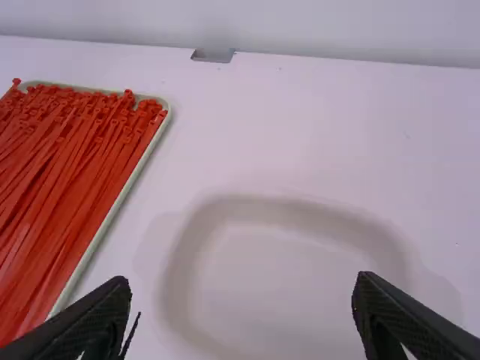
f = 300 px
sideways and up-down TCP shift to the small grey bracket at (x=214, y=55)	Left by 4.5 centimeters, up by 5.3 centimeters.
the pale green tray at (x=121, y=198) separation from fingertips	24.6 centimeters.
remaining stroke from fingertips to the white dish at (x=292, y=262)	13.3 centimeters.
